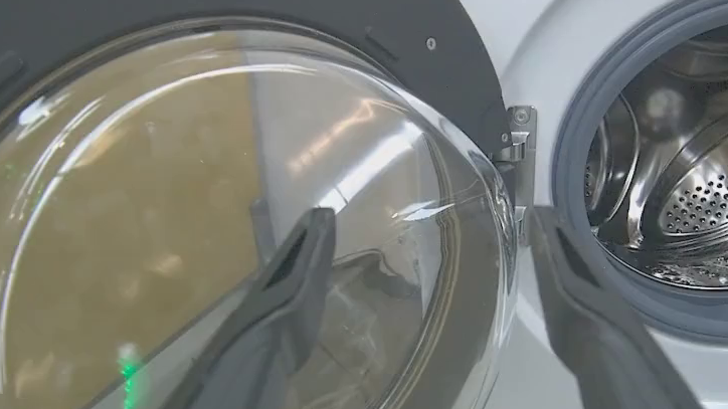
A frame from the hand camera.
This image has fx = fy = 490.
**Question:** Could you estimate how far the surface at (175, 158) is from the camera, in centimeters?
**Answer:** 22 centimeters.

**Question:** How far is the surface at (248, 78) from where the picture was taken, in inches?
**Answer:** 9 inches.

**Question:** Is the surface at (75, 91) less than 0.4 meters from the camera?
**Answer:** Yes.

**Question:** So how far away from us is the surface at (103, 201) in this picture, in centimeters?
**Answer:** 22 centimeters.

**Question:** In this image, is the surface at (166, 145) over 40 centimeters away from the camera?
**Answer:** No.

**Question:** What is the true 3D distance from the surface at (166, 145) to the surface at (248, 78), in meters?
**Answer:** 0.04 meters.

